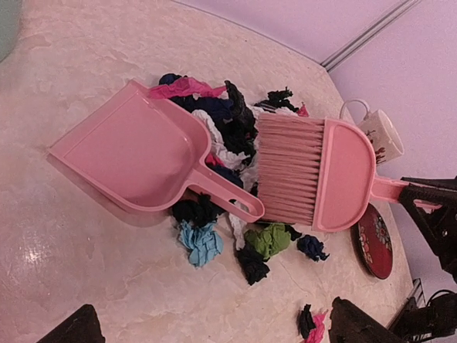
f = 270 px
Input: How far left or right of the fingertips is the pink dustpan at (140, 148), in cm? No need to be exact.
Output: Left: 8 cm.
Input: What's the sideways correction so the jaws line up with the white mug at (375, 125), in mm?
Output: Right: 277 mm.
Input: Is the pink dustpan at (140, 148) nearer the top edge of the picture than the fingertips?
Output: Yes.
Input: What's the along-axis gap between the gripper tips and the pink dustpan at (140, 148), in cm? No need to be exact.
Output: About 21 cm.
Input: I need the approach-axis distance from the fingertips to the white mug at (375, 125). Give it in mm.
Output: About 339 mm.
